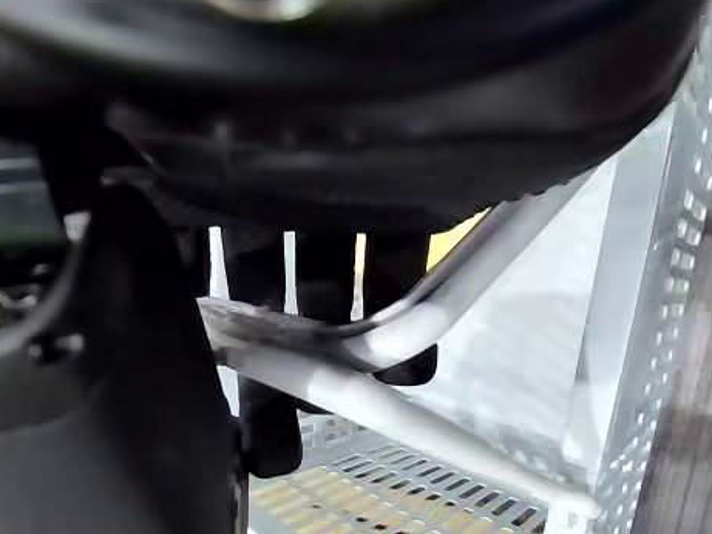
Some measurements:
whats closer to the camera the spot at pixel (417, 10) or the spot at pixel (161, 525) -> The spot at pixel (417, 10) is in front.
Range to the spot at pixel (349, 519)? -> I'd say 256 millimeters.
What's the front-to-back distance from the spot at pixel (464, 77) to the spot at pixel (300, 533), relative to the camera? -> by 200 millimeters
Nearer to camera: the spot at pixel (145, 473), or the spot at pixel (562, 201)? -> Should be the spot at pixel (145, 473).
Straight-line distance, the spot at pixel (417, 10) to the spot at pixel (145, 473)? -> approx 60 millimeters
